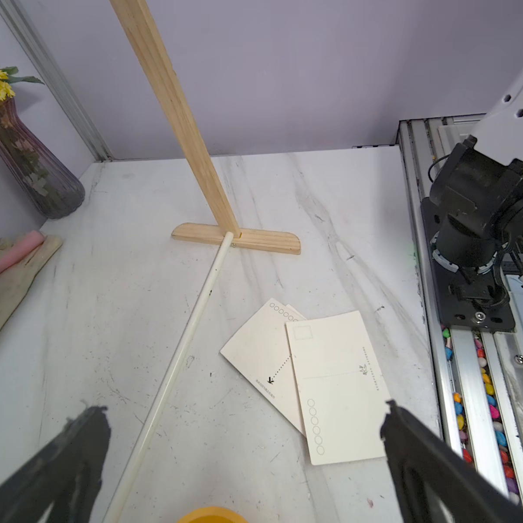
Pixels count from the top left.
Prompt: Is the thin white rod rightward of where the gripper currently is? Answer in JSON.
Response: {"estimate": false}

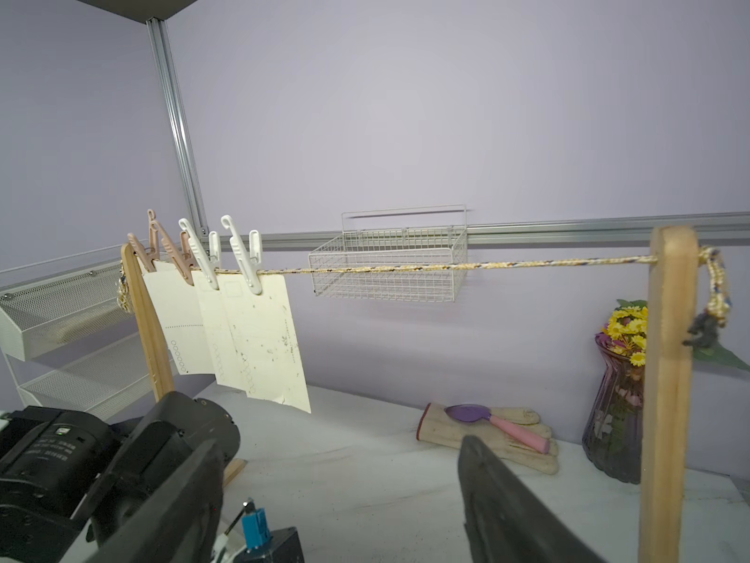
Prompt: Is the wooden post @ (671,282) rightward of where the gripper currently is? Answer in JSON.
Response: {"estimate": true}

